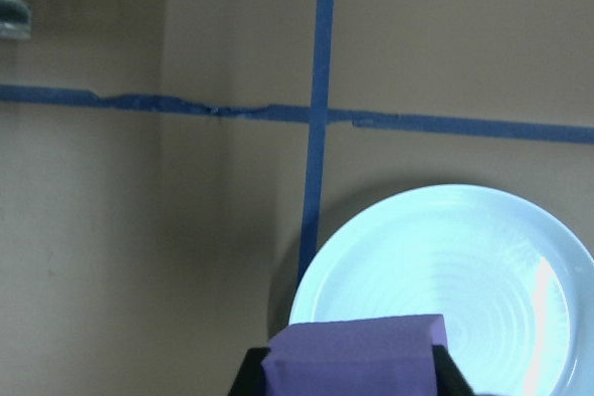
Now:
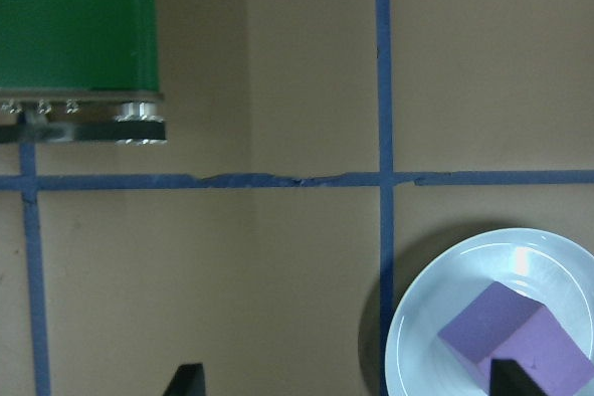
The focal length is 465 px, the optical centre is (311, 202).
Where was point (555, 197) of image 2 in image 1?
[529, 155]
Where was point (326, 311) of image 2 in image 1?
[236, 264]
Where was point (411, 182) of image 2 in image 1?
[348, 122]
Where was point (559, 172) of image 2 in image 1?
[536, 124]
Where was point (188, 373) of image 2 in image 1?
on the gripper
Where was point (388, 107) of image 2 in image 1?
[325, 28]
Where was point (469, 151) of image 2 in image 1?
[423, 89]
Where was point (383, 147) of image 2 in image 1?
[316, 76]
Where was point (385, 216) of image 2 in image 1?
[313, 159]
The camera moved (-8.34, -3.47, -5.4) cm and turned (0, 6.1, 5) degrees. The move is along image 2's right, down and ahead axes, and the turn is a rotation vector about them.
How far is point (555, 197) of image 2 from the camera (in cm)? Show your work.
Same point in image 1: (529, 155)
Lens distortion: small
Corrected for the turn = (529, 155) rotated by (0, -6.1, -5) degrees = (467, 141)
Shift in x = 467 - 555 = -88 px
Pixels from centre = 467 - 311 = 156 px
Depth = (focal length * move right - pixels from centre * move ahead) / shift = (465 * (-8.34) - 156 * (-5.4)) / (-88) = (-3878.1 - (-842.4)) / (-88) = -3035.7 / (-88) = 34.5 cm
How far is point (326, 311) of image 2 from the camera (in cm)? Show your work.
Same point in image 1: (236, 264)
Lens distortion: small
Corrected for the turn = (236, 264) rotated by (0, -6.1, -5) degrees = (190, 274)
Shift in x = 190 - 326 = -136 px
Pixels from centre = 190 - 311 = -121 px
Depth = (focal length * move right - pixels from centre * move ahead) / shift = (465 * (-8.34) - (-121) * (-5.4)) / (-136) = (-3878.1 - 653.4) / (-136) = -4531.5 / (-136) = 33.3 cm
